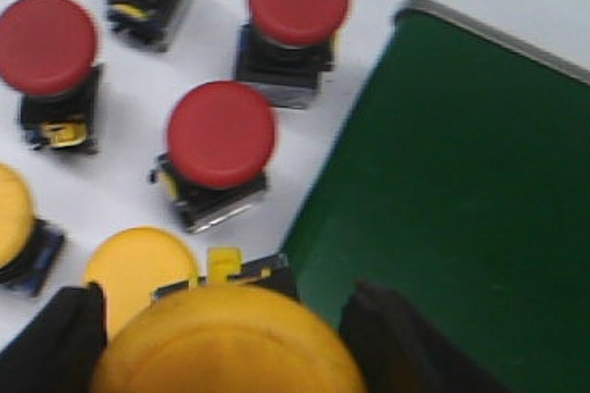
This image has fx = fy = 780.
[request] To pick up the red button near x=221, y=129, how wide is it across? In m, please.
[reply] 0.036 m
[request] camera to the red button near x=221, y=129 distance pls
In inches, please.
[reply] 10.3 in
